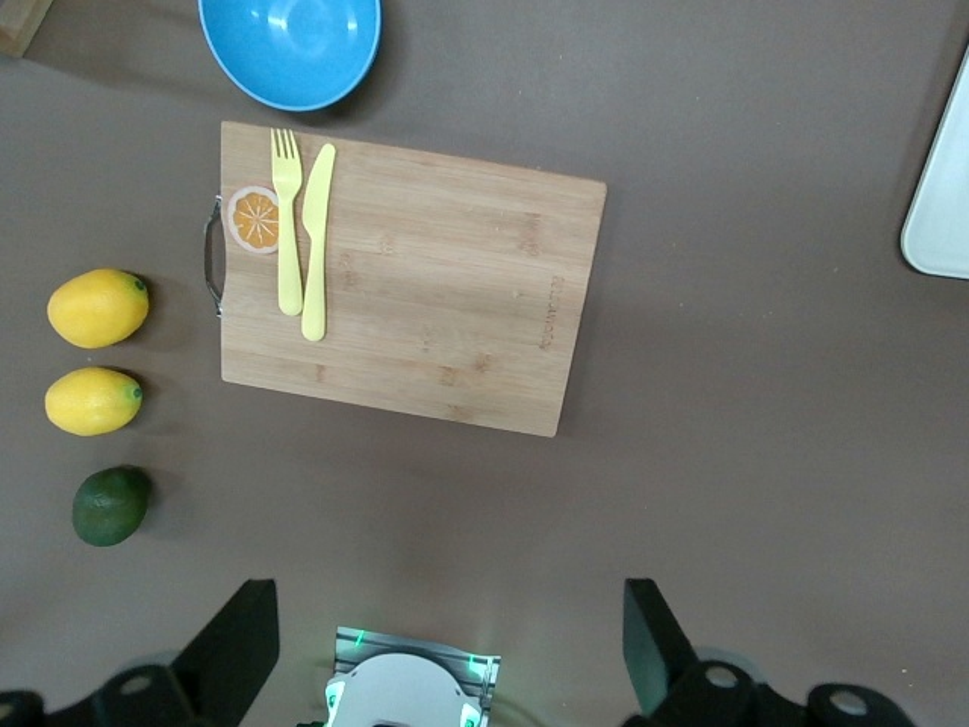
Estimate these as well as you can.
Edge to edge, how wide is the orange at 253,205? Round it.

Approx. 0.05 m.

